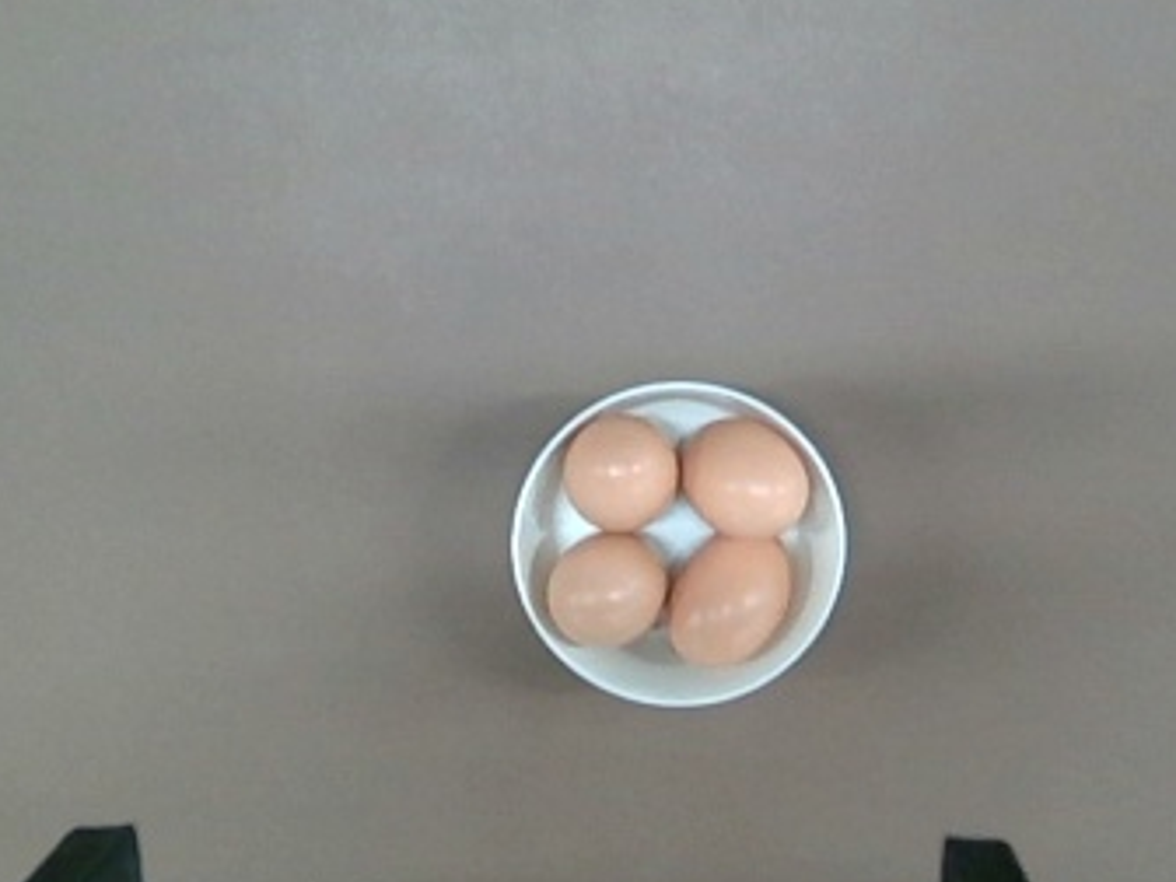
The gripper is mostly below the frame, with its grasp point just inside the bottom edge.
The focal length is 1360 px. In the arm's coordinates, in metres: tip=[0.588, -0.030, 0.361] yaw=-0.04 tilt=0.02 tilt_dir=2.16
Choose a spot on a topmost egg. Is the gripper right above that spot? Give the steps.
Topmost egg: at (621, 470)
Spot straight below the gripper: (613, 452)
Error right in the image ≈ 0.002 m
Error up in the image ≈ -0.006 m
Image right, in the arm's axes = (cos(yaw), sin(yaw)) = (cos(-0.04), sin(-0.04)) = (0.999, -0.040)
Image up, in the arm's axes = (-sin(yaw), cos(yaw)) = (0.040, 0.999)
Move = error right × image right + error up × image up = 0.002 × (0.999, -0.040) + (-0.006) × (0.040, 0.999) = (0.002, -0.006) m
Target = tip + move = (0.588, -0.030) + (0.002, -0.006) = (0.590, -0.036) m
Distance to move = √(0.002² + (-0.006)²) = 0.006 m
Lined up (within 0.02 m)? 0.006 < 0.02, so yes
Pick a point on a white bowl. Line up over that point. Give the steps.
White bowl: at (645, 673)
Spot straight below the gripper: (613, 452)
Error right in the image ≈ 0.010 m
Error up in the image ≈ -0.087 m
Image right, in the arm's axes = (cos(yaw), sin(yaw)) = (cos(-0.04), sin(-0.04)) = (0.999, -0.040)
Image up, in the arm's axes = (-sin(yaw), cos(yaw)) = (0.040, 0.999)
Move = error right × image right + error up × image up = 0.010 × (0.999, -0.040) + (-0.087) × (0.040, 0.999) = (0.007, -0.087) m
Target = tip + move = (0.588, -0.030) + (0.007, -0.087) = (0.595, -0.117) m
Distance to move = √(0.007² + (-0.087)²) = 0.087 m
Lined up already (within 0.02 m)? 0.087 ≥ 0.02, so no
